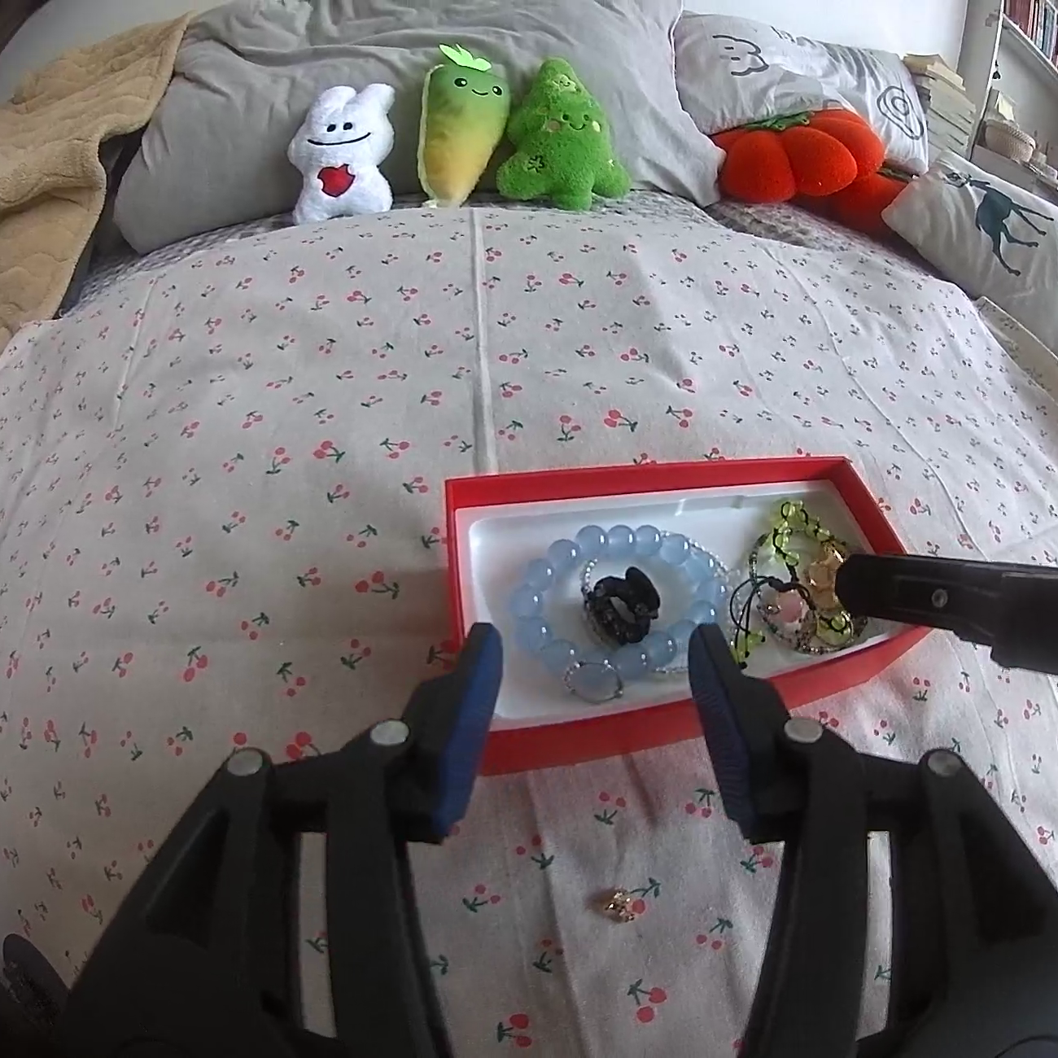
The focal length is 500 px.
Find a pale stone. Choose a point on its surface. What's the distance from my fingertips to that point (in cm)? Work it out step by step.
Where the fingertips would meet: pixel (590, 643), depth ≈ 13.1 cm
Pale stone: pixel (594, 682), depth ≈ 14.5 cm
Ahead = object depth - fingertip depth = 14.5 - 13.1 = 1.4 cm
Right of the fingertips ≈ 0.1 cm
Down from the fingertips ≈ 1.6 cm
Distance = √(ahead² + right² + down²) = √(1.4² + 0.1² + 1.6²) = 2.1 cm
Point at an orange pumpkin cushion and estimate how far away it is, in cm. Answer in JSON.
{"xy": [802, 151], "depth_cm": 57.3}
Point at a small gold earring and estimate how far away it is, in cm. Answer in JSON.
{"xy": [620, 904], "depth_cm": 13.0}
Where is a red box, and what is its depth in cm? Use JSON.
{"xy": [464, 522], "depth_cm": 17.3}
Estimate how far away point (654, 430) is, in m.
0.267
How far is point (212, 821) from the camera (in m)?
0.047
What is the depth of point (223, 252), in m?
0.290
